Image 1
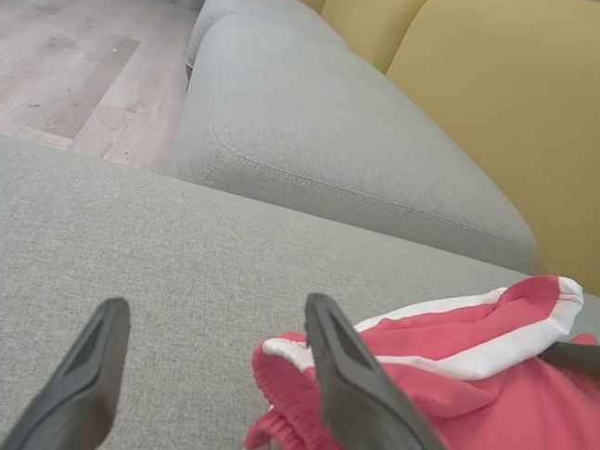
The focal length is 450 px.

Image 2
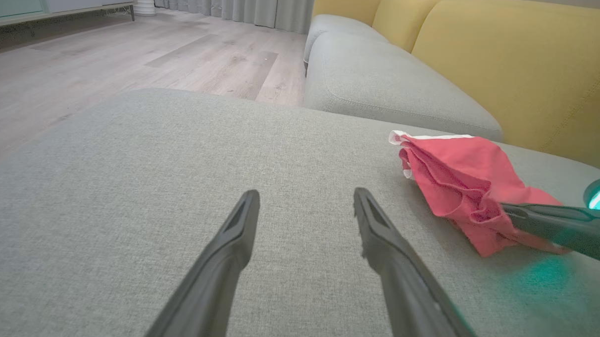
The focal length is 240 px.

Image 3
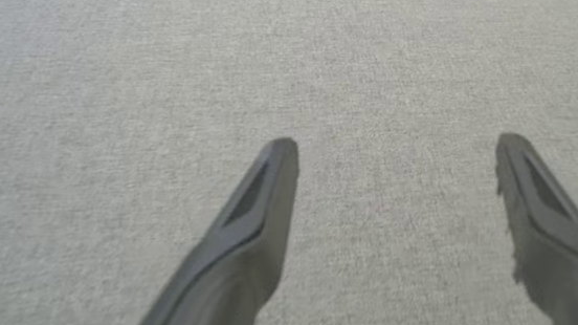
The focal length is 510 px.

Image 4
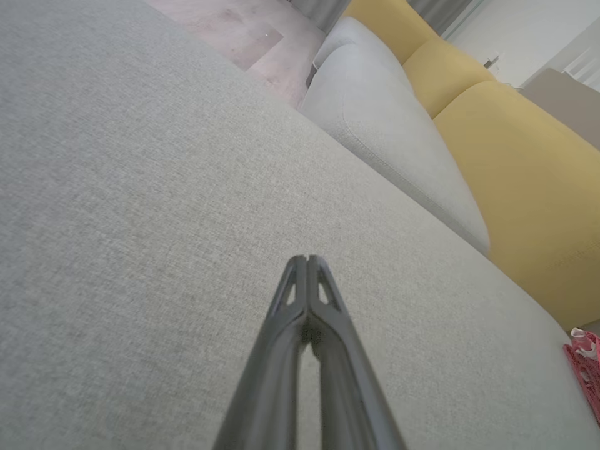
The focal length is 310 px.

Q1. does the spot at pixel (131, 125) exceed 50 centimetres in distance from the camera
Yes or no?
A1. no

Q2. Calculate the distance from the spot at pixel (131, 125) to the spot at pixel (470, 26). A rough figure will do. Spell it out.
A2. three hundred fifty-three centimetres

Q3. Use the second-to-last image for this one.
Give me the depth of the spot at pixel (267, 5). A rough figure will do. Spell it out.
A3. thirty centimetres

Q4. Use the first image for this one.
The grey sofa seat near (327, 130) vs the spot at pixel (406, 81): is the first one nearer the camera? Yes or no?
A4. yes

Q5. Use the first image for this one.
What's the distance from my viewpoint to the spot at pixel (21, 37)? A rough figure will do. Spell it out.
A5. one hundred sixty-five centimetres

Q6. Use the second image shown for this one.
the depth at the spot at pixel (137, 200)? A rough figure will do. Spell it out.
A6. twenty-two centimetres

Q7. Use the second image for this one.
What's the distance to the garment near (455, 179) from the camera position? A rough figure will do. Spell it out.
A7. twenty-four centimetres

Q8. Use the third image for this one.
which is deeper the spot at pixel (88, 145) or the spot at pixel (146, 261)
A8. the spot at pixel (88, 145)

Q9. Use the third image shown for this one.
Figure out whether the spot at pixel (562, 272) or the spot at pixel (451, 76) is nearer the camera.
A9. the spot at pixel (562, 272)

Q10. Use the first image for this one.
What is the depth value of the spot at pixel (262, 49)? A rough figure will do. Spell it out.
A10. one hundred eight centimetres

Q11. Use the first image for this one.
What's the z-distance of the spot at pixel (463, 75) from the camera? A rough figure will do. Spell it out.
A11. one hundred twenty-four centimetres

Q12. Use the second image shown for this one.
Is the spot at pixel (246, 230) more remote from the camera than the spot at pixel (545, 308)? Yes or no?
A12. no

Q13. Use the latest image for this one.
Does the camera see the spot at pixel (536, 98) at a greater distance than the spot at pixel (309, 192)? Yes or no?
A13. yes

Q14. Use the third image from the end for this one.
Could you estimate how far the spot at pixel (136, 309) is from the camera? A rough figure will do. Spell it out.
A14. fifteen centimetres

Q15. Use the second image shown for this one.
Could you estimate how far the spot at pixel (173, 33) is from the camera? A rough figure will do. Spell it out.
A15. two hundred thirty centimetres

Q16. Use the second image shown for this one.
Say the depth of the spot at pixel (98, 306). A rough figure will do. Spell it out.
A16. fifteen centimetres

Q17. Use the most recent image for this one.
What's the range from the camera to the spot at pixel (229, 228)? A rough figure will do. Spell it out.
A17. twenty centimetres

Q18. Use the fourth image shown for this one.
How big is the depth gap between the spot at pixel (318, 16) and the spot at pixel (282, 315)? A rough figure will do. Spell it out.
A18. three hundred twenty-four centimetres

